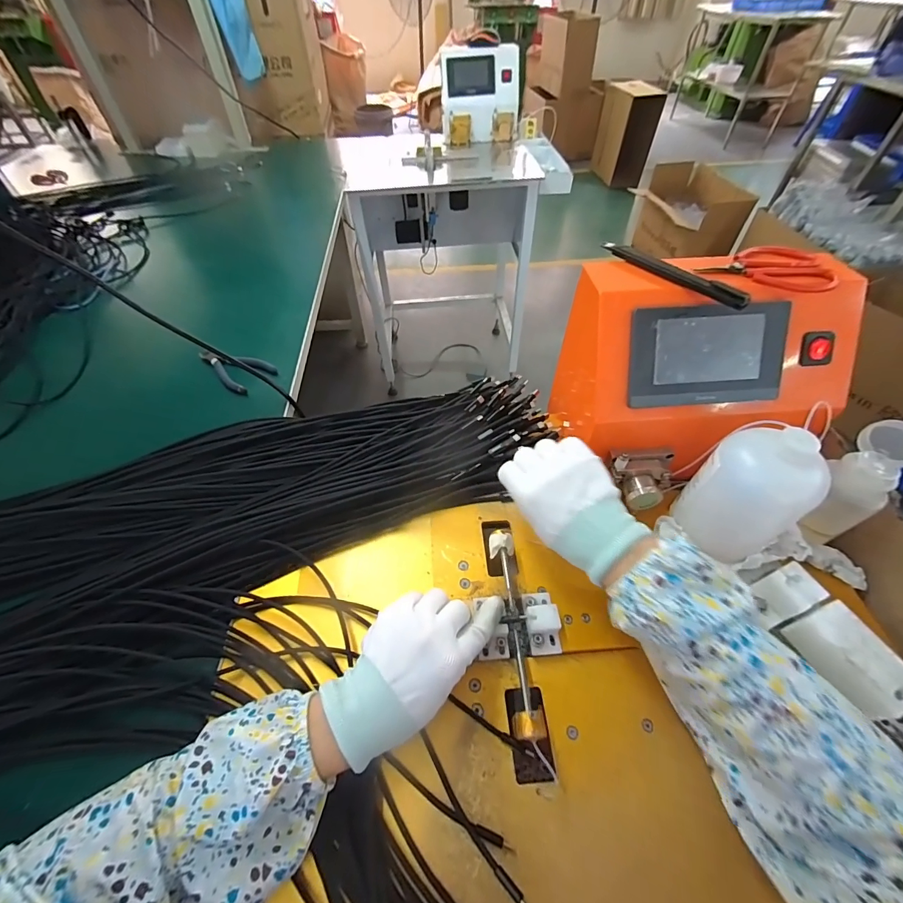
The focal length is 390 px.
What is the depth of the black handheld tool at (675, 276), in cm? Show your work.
Edges: (603, 243), (748, 304)
Physical size parallel to the image plane ≈ 13.7 cm
Apparent size = sqrt((748 - 603)^2 + (304 - 243)^2) = 157 px
Distance = focal length * physical size / apparent size = 390 * 13.7 / 157 = 34.0 cm
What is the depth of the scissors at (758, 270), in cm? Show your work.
Edges: (706, 267), (827, 290)
Physical size parallel to the image plane ≈ 11.2 cm
Apparent size = sqrt((827 - 706)^2 + (290 - 267)^2) = 123 px
Distance = focal length * physical size / apparent size = 390 * 11.2 / 123 = 35.5 cm
